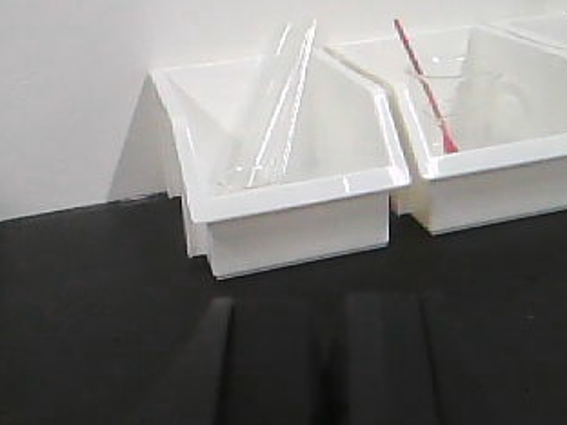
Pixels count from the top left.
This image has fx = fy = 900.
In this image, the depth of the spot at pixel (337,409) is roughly 3.7 inches.
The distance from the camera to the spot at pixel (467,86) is 32.2 inches.
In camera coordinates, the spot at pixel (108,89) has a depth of 30.5 inches.
